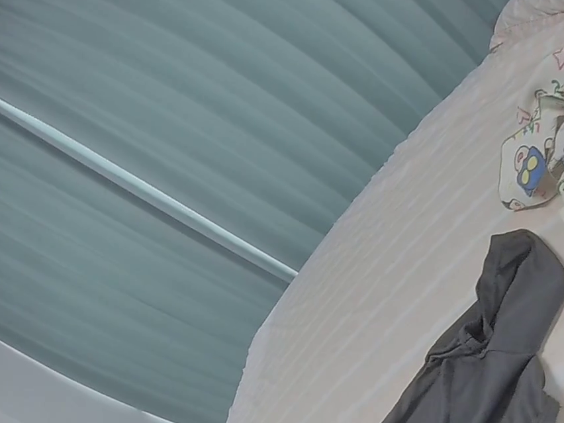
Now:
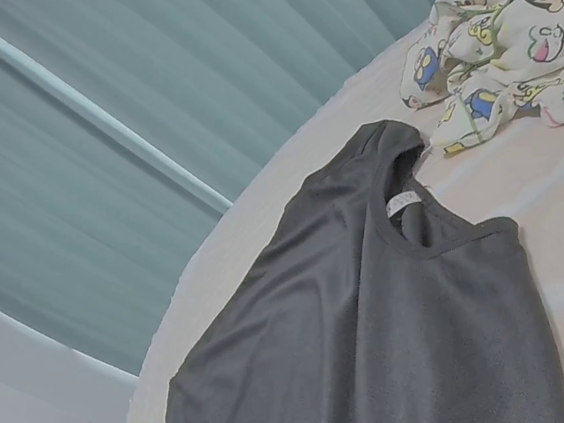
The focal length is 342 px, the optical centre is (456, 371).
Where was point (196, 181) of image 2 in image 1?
[256, 251]
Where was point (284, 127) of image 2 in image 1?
[338, 192]
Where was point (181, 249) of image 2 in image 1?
[247, 316]
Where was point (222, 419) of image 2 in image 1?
out of view
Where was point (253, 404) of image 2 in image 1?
out of view
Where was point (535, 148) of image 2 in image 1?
out of view
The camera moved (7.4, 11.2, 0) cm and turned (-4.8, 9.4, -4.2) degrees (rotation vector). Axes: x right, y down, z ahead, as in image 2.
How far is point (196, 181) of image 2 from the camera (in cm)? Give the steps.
Same point in image 1: (256, 251)
Lens distortion: too large to triangulate
Depth by eye: about 120.8 cm
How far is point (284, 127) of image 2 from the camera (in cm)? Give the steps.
Same point in image 1: (338, 192)
Lens distortion: too large to triangulate
Depth by eye: about 119.9 cm
